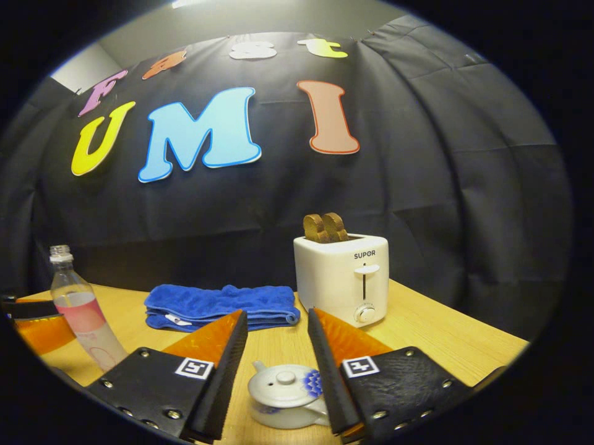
A string stretched from the spot at column 301, row 324 to the teapot at column 284, row 395 would measure 8.8 in.
The depth at the spot at column 223, row 340 is 3.5 in.
The 3D distance between the spot at column 309, row 193 and the spot at column 301, row 294 comes to 10.7 in.
From the viewpoint of this photo, the teapot at column 284, row 395 is 3.5 in away.
The camera is separated from the spot at column 309, row 193 by 19.8 in.
